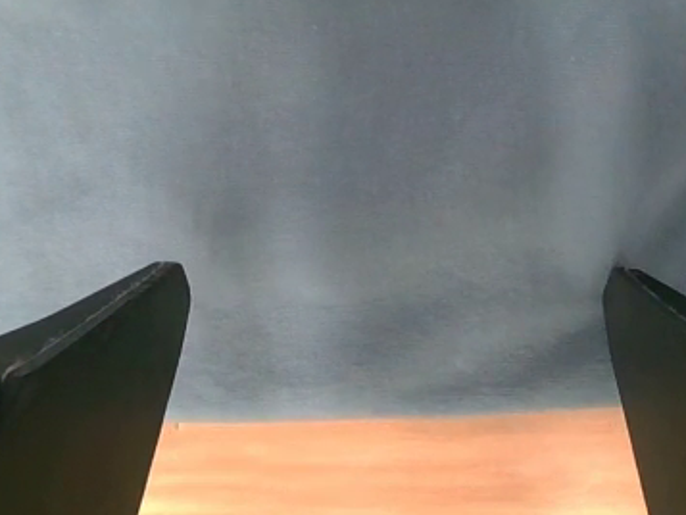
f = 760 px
depth of point (533, 483)
A) 439mm
B) 277mm
C) 175mm
D) 696mm
C)
Measure how much further back point (196, 377) is relative to point (521, 348).
A) 29mm
B) 18mm
A)
distance camera point (617, 120)
A) 87mm
B) 135mm
B)
How far into the scene is point (331, 316), counting from the camera?
A) 279mm
B) 172mm
C) 106mm
B)
How far into the scene is point (600, 221), counting from the camera?
A) 306mm
B) 1371mm
C) 648mm
D) 145mm
D)
What's the range from the camera to point (123, 431)?
A) 77mm
B) 126mm
B)
how far between point (521, 348) and point (533, 483)
A) 24mm
B) 81mm
C) 54mm
D) 36mm
D)
